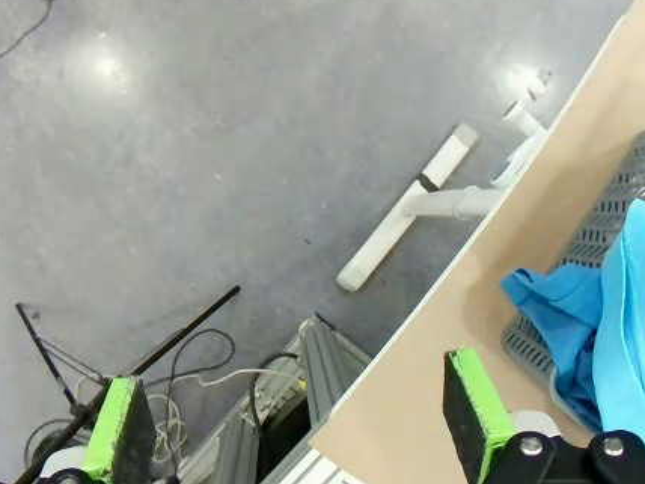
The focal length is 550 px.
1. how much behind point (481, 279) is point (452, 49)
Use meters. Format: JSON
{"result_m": 0.86}
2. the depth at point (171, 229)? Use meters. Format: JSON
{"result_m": 1.32}
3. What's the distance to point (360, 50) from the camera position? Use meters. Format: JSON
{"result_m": 1.33}
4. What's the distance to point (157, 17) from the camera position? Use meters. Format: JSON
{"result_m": 1.28}
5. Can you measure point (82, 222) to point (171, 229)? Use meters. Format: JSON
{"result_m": 0.24}
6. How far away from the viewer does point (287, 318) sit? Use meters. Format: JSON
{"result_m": 1.36}
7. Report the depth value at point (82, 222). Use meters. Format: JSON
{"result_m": 1.31}
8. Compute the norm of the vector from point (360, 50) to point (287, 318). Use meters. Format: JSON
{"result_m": 0.71}
